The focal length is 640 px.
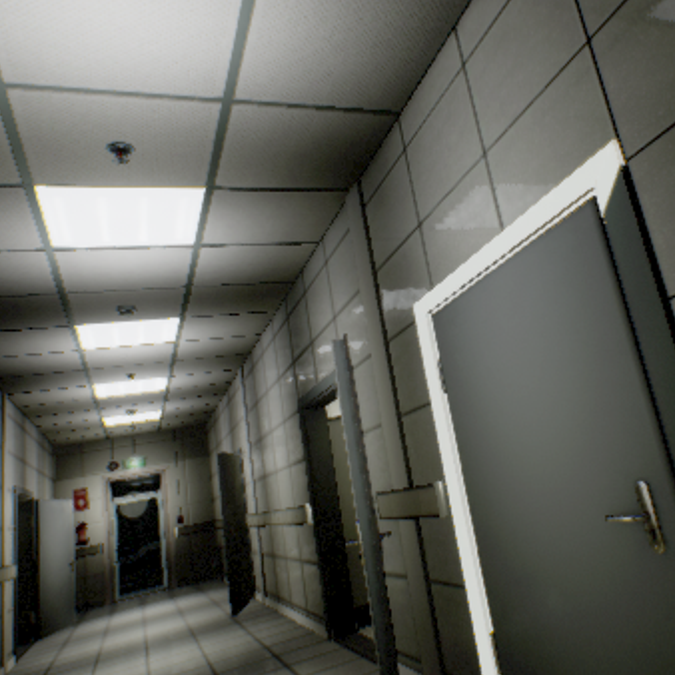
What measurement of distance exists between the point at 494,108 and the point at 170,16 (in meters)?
1.45

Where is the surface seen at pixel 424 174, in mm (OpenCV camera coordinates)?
(498, -922, 3478)

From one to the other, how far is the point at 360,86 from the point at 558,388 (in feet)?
6.46

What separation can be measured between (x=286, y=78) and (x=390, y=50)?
0.55 m

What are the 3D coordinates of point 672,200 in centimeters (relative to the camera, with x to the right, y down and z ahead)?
(103, -42, 180)

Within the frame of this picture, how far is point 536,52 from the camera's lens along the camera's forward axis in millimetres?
2380

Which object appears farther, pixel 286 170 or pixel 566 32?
pixel 286 170

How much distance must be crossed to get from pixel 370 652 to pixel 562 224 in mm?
4138

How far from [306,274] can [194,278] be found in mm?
981

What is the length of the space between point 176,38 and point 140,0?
256 millimetres

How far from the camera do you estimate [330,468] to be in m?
6.44

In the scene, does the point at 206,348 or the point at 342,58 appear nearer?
the point at 342,58

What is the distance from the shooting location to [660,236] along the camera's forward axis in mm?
1866

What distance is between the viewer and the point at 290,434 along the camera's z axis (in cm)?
726

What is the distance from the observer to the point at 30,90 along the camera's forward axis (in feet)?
10.5

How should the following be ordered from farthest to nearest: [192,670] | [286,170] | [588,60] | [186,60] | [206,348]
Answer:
[206,348], [192,670], [286,170], [186,60], [588,60]

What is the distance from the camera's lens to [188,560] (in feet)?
49.4

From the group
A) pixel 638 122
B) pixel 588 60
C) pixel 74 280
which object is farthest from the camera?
pixel 74 280

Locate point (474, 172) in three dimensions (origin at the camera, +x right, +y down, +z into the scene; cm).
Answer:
(66, -80, 295)

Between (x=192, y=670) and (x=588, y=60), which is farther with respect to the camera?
(x=192, y=670)

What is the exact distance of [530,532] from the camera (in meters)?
2.76

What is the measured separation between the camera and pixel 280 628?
24.2ft

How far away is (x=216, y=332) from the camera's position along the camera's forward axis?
794cm
